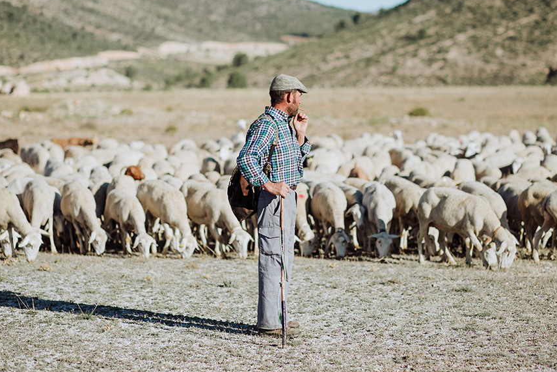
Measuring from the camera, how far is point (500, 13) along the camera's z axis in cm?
6290

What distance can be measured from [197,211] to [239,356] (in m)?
5.14

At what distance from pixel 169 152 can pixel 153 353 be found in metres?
13.6

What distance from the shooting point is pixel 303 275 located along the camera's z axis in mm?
8191

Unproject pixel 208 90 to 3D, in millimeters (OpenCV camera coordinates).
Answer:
(-8664, -11869, 67088)

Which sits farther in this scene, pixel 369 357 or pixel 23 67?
pixel 23 67

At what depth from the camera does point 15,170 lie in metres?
11.8

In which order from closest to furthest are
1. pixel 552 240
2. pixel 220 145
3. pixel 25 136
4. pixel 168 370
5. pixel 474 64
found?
1. pixel 168 370
2. pixel 552 240
3. pixel 220 145
4. pixel 25 136
5. pixel 474 64

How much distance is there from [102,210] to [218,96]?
146 ft

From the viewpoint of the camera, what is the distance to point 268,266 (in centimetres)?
521

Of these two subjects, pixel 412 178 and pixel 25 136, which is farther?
pixel 25 136

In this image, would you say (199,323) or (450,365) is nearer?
(450,365)

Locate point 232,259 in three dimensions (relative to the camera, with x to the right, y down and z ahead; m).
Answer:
(-0.79, 1.27, 9.43)

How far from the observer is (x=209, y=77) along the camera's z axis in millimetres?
73745

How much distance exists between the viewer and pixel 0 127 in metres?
29.4

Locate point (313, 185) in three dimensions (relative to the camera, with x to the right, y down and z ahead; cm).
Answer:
(72, -1, 1090)

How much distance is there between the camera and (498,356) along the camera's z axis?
5.18 meters

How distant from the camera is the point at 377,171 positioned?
46.7ft

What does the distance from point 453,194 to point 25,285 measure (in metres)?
6.65

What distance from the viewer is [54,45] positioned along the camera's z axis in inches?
2992

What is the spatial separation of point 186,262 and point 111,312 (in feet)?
9.02

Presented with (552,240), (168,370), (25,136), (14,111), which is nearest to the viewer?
(168,370)

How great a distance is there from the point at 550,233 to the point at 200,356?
716 cm
